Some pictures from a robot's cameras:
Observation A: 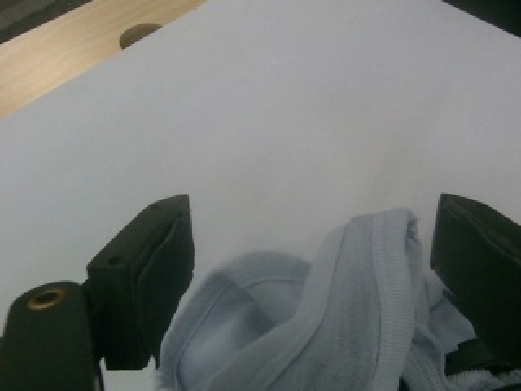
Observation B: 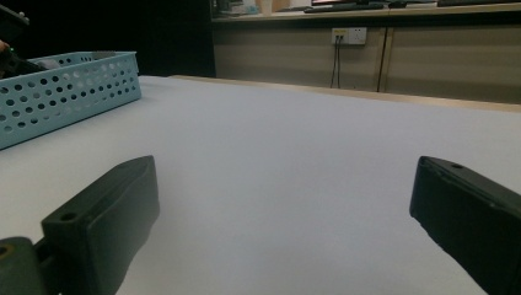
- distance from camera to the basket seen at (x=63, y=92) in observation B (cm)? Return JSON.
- {"answer_cm": 38.8}
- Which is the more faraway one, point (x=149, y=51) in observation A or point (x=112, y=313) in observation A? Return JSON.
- {"answer": "point (x=149, y=51) in observation A"}
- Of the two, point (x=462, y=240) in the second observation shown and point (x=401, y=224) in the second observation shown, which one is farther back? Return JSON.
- {"answer": "point (x=401, y=224) in the second observation shown"}
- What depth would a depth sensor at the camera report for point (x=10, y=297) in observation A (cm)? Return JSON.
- {"answer_cm": 20.5}
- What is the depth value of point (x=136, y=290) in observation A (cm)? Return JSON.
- {"answer_cm": 6.9}
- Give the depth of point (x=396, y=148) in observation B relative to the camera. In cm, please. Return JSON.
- {"answer_cm": 28.5}
